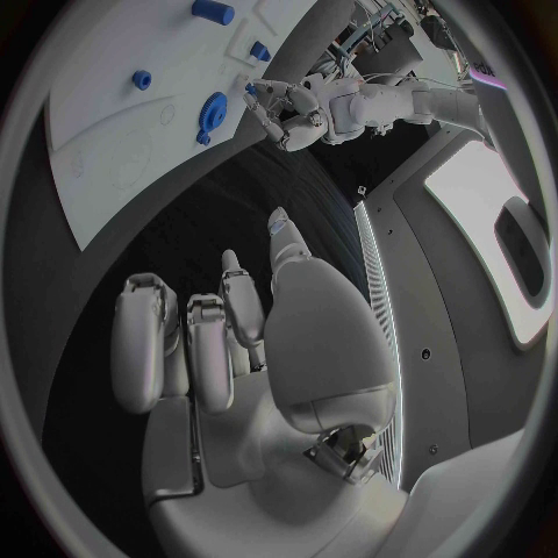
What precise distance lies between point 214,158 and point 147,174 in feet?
0.789

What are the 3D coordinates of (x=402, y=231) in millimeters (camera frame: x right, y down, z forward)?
(1909, -556, 1831)

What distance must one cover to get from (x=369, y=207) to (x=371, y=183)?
18.91 inches

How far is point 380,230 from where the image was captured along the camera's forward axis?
222.9cm

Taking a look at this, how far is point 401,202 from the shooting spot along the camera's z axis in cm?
198.7

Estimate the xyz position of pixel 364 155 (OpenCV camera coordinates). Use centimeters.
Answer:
(171.3, -188.5, 234.5)

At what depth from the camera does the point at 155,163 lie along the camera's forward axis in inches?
6.28

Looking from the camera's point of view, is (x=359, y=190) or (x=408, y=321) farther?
(x=359, y=190)

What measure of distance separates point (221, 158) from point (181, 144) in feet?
0.760

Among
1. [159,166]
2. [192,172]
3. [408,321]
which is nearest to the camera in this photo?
[159,166]

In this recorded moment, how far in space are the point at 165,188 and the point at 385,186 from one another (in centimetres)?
352.1

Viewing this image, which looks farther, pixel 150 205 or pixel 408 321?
pixel 408 321

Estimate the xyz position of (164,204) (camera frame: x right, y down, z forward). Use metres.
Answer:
(-0.222, -0.121, 0.257)

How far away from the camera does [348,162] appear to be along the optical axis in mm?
2484

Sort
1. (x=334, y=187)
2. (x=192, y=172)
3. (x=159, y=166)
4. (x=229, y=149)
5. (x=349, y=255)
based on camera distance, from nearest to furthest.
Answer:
(x=159, y=166) < (x=192, y=172) < (x=229, y=149) < (x=349, y=255) < (x=334, y=187)

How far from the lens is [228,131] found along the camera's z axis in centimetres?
30.5

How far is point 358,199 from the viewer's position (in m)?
2.968

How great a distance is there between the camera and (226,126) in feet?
0.906

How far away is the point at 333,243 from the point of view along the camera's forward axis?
1655 mm

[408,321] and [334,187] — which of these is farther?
[334,187]

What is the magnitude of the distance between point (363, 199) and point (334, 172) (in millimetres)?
866

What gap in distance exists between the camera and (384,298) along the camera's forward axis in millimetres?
1772

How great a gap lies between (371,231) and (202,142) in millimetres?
2901
